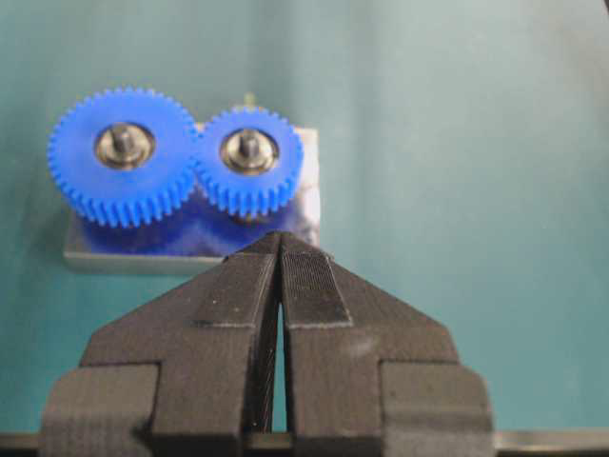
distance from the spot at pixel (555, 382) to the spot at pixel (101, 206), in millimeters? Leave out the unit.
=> 282
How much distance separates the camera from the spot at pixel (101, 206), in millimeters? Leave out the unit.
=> 327
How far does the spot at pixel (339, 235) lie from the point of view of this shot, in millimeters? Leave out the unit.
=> 400
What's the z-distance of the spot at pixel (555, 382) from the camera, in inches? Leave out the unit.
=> 14.2
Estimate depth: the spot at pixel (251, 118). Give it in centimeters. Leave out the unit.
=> 35.7
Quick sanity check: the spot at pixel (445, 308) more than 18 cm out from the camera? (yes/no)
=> yes
